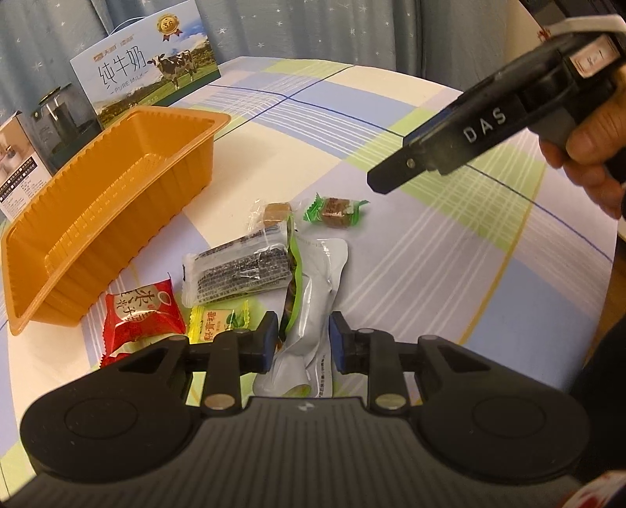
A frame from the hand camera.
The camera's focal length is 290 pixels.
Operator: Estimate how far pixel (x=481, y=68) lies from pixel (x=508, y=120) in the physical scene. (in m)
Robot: Around 1.220 metres.
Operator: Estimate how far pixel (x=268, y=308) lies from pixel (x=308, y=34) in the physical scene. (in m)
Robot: Around 1.078 metres.
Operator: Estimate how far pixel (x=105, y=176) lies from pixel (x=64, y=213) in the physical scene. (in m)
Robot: Around 0.077 metres.
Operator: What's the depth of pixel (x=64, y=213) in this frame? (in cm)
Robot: Around 28.2 centimetres.
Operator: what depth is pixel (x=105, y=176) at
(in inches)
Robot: Around 12.5 inches.
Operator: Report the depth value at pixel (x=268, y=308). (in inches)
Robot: Around 7.2 inches.
